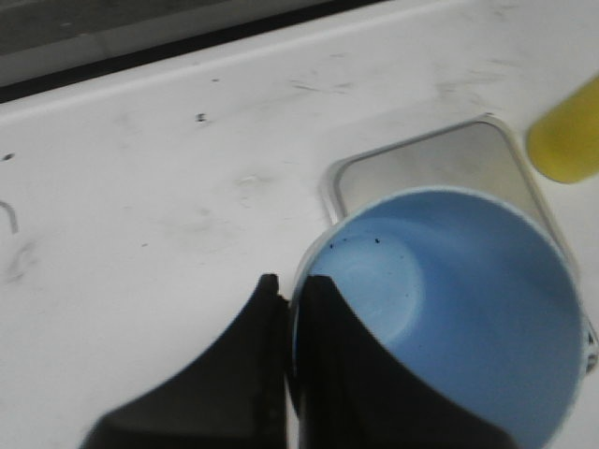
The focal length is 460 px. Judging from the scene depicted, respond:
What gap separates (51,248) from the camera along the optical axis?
33.5 cm

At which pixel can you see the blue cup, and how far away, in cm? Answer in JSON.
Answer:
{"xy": [449, 309], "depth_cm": 17.1}

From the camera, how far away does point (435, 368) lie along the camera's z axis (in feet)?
0.538

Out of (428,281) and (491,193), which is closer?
(428,281)

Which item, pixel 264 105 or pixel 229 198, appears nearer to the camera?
pixel 229 198

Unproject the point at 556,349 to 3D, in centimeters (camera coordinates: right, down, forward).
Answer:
(7.4, 4.2, 13.4)

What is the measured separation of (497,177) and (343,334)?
281mm

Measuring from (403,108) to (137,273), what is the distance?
0.816 feet

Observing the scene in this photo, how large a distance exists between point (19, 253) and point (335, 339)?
1.058ft

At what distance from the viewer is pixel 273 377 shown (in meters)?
0.073

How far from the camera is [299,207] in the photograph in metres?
0.357

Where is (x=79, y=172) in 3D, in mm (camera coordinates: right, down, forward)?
(-169, -24, 353)

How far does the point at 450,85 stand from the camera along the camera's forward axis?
1.302ft

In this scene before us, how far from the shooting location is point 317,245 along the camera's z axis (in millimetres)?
183

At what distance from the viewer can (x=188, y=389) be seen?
6.8cm

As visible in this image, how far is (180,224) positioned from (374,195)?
0.482ft

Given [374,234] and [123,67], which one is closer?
[374,234]

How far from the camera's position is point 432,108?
1.276 ft
